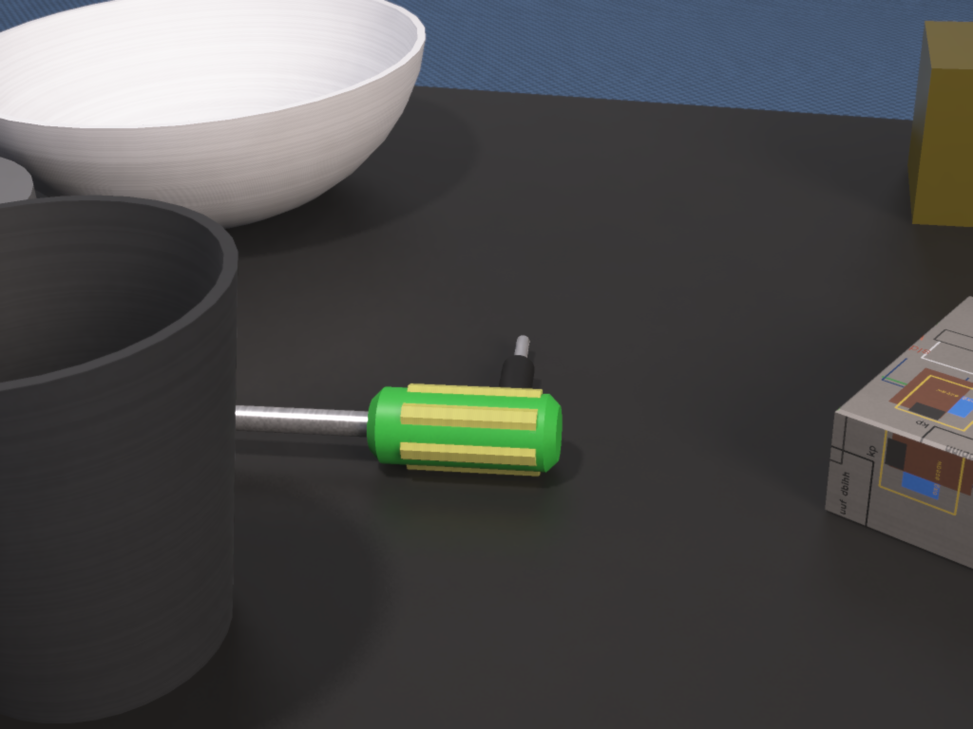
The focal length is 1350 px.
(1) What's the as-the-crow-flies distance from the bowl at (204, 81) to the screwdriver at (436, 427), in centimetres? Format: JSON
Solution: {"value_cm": 30.5}
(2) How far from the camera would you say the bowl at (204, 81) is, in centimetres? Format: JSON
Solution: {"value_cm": 60.1}
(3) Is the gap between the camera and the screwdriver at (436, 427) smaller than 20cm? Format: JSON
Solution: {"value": false}
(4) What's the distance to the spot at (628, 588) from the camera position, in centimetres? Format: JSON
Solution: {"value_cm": 32.3}
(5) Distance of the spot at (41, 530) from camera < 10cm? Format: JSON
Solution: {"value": false}
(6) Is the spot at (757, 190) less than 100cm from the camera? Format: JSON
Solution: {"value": true}
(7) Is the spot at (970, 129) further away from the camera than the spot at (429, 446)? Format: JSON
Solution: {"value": true}
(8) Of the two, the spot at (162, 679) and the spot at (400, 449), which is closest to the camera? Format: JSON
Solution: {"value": "spot at (162, 679)"}
